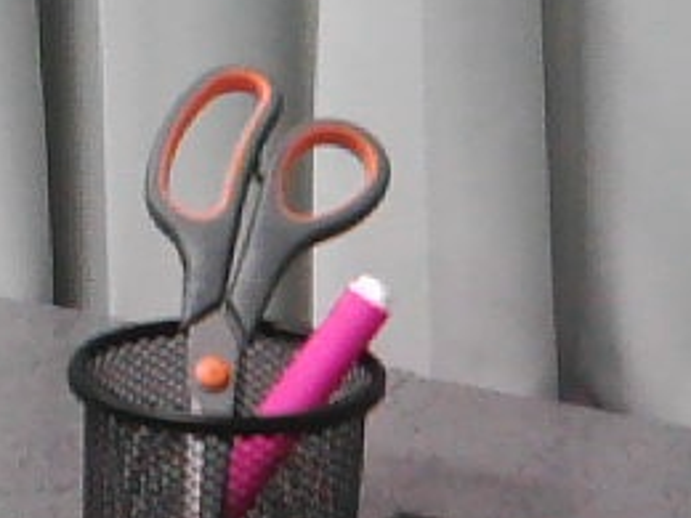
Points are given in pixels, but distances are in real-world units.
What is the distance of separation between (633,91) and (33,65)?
32.1cm

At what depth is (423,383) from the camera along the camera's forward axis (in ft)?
2.09

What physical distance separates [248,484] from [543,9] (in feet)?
1.10

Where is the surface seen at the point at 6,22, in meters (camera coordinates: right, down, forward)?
(-0.179, -0.125, 0.696)

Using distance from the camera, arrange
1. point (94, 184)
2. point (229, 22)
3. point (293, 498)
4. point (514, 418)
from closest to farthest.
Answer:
point (293, 498)
point (514, 418)
point (229, 22)
point (94, 184)

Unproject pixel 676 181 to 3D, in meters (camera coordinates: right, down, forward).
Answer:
(0.155, -0.036, 0.607)

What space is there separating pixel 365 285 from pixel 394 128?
0.25m

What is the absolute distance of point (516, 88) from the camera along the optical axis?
1.994 feet

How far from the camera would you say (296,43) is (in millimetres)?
675

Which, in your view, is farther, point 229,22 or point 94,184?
point 94,184

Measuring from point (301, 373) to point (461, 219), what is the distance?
0.854 ft

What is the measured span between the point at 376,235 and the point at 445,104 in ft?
0.26

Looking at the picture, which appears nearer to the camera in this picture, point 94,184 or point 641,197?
point 641,197

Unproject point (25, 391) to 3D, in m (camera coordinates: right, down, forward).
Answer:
(-0.147, 0.061, 0.603)

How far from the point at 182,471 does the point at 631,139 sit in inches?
13.51

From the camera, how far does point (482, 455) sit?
56.0cm

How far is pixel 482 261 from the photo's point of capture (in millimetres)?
629

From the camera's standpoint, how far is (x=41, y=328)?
2.253 feet

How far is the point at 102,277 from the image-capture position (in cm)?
73.5

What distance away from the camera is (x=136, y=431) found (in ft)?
1.14

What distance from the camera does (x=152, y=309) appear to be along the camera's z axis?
0.71 metres

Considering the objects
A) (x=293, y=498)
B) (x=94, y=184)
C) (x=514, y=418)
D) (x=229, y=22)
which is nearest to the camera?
(x=293, y=498)

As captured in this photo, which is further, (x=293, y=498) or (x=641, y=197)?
(x=641, y=197)
